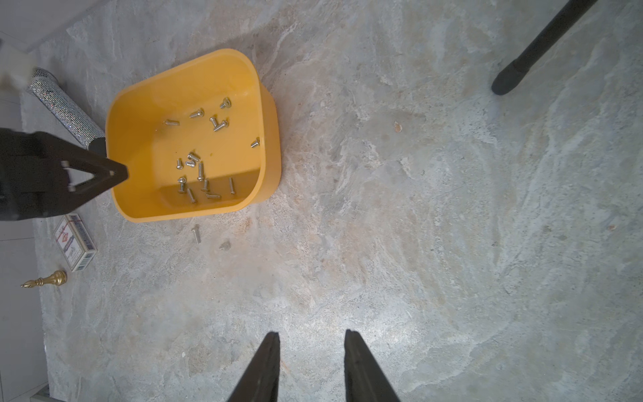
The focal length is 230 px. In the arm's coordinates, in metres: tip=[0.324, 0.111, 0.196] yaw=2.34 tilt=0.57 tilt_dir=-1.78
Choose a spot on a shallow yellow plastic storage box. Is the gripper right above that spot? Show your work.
Shallow yellow plastic storage box: pixel (146, 144)
Going straight down, the gripper lands at: (366, 259)
Offset right in the picture ~ -0.346 m
Offset up in the picture ~ 0.155 m
Picture right, in the arm's axes = (cos(yaw), sin(yaw)) = (cos(2.34), sin(2.34)) = (-0.696, 0.718)
Picture up, in the arm's axes = (-sin(yaw), cos(yaw)) = (-0.718, -0.696)
Move = offset right * picture right + offset up * picture up = -0.346 * (-0.696, 0.718) + 0.155 * (-0.718, -0.696) = (0.130, -0.356) m
Goal = tip + move = (0.324, 0.111) + (0.130, -0.356) = (0.454, -0.245) m
Distance to move = sqrt(0.130**2 + (-0.356)**2) = 0.379 m
Lined up (within 0.02 m)? 0.379 >= 0.02, so no
